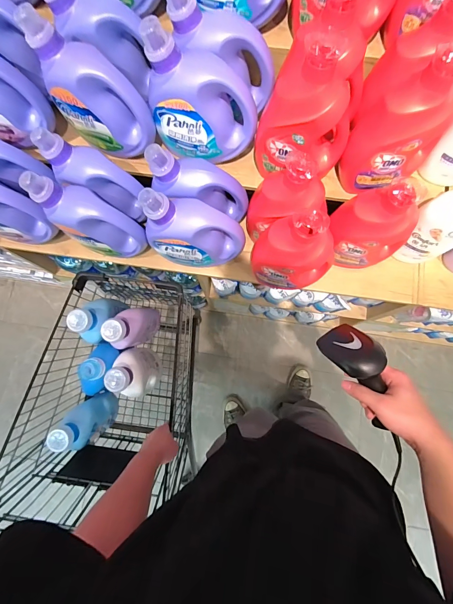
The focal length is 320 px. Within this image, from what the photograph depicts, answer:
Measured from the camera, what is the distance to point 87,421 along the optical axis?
0.930 metres

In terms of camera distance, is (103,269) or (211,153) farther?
(103,269)

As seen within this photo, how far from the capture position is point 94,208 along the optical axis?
0.734 meters

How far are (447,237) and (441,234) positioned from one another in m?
0.016

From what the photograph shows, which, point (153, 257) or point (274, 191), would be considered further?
point (153, 257)

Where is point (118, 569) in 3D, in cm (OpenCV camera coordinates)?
(-9.2, 23.0, 27.2)

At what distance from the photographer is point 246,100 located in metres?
0.662

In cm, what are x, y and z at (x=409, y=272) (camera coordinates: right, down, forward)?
(52.2, -8.5, 90.3)

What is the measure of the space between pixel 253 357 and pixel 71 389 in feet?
2.895

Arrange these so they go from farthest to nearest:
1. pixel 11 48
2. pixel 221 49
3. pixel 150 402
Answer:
pixel 150 402
pixel 11 48
pixel 221 49

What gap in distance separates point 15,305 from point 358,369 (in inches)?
76.80

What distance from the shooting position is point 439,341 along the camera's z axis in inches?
60.98

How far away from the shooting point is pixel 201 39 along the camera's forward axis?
63.6cm

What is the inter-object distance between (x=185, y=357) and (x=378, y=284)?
66.9 centimetres

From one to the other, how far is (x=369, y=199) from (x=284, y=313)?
76.0 cm

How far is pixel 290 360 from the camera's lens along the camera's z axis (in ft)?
5.401

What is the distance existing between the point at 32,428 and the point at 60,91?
84.5 centimetres

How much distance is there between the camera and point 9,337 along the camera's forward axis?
1.811 metres

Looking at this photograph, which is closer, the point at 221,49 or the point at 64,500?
the point at 221,49

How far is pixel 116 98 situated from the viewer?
67.6 cm

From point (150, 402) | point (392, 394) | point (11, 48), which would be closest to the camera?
point (392, 394)

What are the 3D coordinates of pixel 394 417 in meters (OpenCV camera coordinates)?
(0.228, 0.156, 0.431)

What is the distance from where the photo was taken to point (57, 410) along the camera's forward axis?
0.981m
